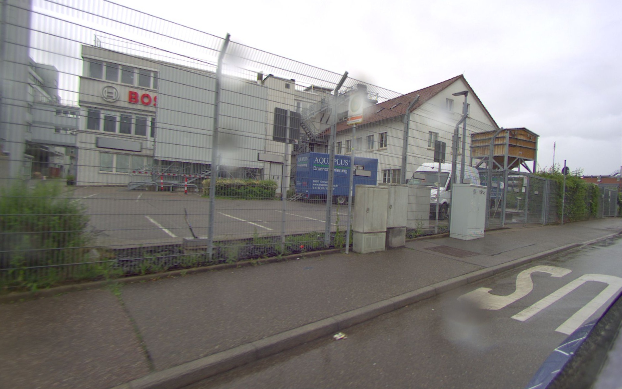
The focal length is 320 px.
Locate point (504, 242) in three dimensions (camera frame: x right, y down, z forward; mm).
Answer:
(5381, 1356, 8751)

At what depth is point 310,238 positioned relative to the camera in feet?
22.1

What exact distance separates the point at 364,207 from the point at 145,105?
4382 mm

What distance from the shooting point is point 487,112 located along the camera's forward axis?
29.3 m

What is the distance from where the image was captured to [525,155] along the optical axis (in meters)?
19.3

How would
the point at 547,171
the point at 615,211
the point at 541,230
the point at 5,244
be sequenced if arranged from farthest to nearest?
1. the point at 615,211
2. the point at 547,171
3. the point at 541,230
4. the point at 5,244

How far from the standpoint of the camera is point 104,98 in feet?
13.4

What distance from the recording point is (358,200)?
6869 mm

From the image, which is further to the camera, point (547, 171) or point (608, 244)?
point (547, 171)

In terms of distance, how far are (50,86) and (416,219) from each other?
8.60 meters

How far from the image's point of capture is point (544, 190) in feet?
48.4

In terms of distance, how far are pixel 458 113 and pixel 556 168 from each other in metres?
12.4

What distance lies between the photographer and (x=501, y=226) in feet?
38.4

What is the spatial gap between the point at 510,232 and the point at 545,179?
19.3 feet

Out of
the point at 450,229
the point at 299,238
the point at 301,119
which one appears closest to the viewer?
the point at 301,119

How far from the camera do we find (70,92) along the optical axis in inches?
155

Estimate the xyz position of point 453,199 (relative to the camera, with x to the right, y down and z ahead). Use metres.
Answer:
(4.37, 0.26, 9.61)

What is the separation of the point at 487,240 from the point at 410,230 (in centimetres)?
257

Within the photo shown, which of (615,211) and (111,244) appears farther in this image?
(615,211)

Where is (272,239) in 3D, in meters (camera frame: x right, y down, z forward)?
(-0.68, 0.93, 6.47)

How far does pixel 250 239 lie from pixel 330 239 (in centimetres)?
181

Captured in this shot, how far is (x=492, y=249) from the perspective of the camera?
305 inches

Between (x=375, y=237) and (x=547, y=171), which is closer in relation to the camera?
(x=375, y=237)
